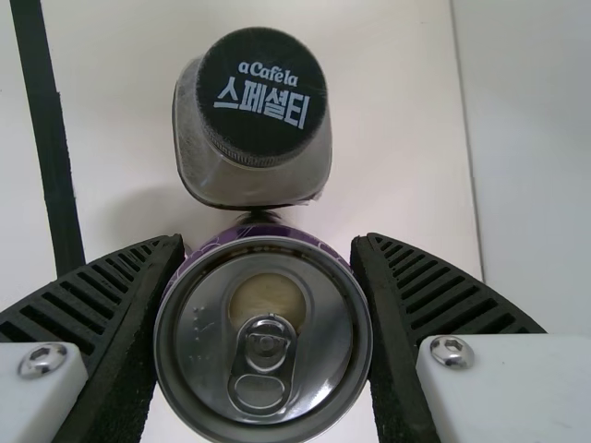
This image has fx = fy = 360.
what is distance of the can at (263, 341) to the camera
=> About 3.5 inches.
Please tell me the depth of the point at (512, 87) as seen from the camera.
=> About 9.7 inches.
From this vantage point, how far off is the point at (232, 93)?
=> About 4.1 inches.
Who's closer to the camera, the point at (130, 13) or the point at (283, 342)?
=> The point at (283, 342).
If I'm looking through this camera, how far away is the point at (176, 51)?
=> About 10.2 inches.
